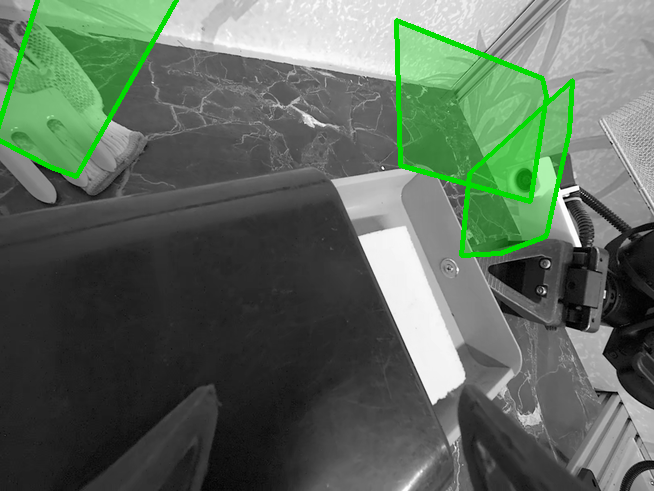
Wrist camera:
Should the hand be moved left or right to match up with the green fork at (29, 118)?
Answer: left
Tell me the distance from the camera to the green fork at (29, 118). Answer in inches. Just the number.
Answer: 9.7
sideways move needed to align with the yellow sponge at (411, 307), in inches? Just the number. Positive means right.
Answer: +2.5
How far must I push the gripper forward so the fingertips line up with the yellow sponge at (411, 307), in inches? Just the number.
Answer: 4.6
